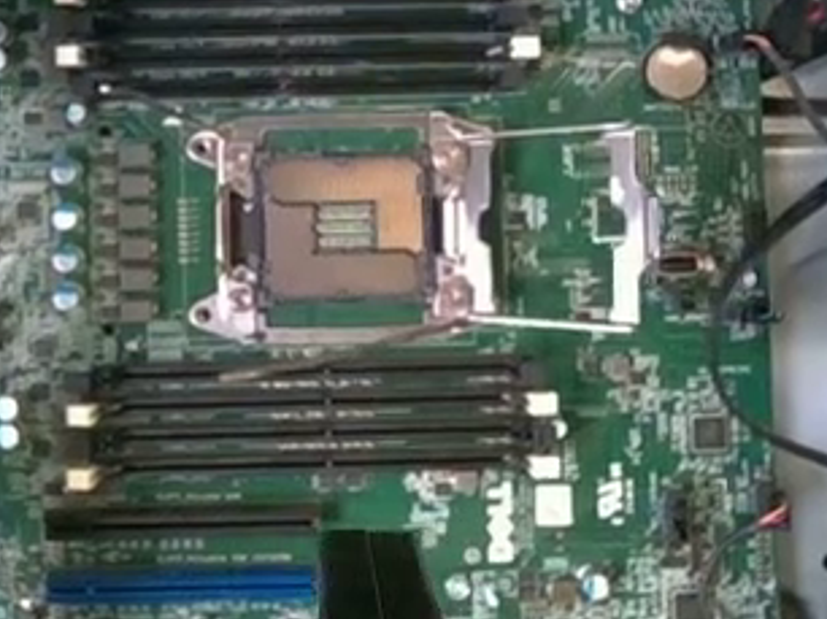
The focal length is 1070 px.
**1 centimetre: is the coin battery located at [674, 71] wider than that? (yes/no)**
Yes

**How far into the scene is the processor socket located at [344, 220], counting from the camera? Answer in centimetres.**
Its depth is about 35.7 centimetres.

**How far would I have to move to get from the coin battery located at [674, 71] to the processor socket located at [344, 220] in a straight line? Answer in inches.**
Around 4.8 inches, point to point.

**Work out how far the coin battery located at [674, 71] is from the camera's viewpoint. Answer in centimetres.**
35.5 centimetres, roughly.

